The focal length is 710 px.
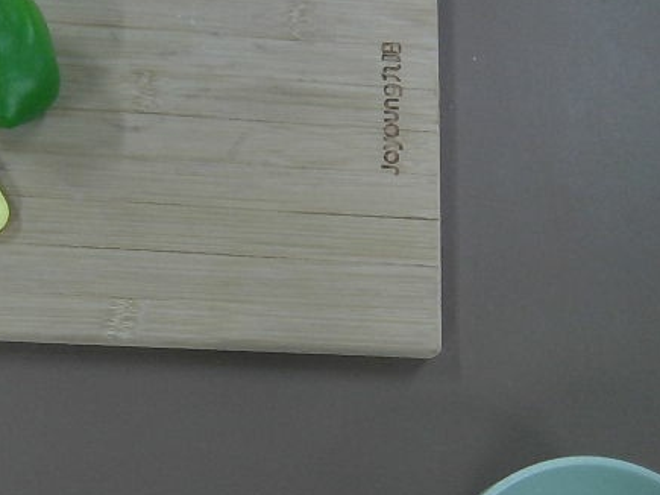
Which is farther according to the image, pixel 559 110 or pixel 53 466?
pixel 559 110

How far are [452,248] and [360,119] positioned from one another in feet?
0.255

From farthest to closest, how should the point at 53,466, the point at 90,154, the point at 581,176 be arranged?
the point at 581,176 → the point at 90,154 → the point at 53,466

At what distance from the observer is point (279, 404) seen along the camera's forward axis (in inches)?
12.68

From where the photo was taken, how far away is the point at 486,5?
392 mm

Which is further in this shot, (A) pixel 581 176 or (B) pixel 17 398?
(A) pixel 581 176

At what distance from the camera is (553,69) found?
38.5 cm

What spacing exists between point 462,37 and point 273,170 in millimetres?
132

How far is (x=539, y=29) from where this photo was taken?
391mm

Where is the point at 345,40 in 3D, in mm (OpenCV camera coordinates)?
(7, -103, 359)

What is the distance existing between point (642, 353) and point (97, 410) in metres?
0.260

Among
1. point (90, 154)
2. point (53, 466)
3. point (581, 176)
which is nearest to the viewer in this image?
point (53, 466)

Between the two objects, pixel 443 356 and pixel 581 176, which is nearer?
pixel 443 356

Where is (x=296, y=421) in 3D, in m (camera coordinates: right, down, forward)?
(-0.015, 0.080, 0.321)

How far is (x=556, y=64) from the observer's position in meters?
0.386

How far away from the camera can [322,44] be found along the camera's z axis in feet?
1.170

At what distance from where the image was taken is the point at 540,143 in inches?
14.67

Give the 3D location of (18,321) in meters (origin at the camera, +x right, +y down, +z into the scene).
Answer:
(-0.136, 0.032, 0.303)

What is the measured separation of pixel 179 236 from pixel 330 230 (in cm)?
6.9

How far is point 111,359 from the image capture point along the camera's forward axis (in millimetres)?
319

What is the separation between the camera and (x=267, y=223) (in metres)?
0.328

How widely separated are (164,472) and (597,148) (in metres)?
0.269

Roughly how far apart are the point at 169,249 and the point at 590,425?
0.214 metres
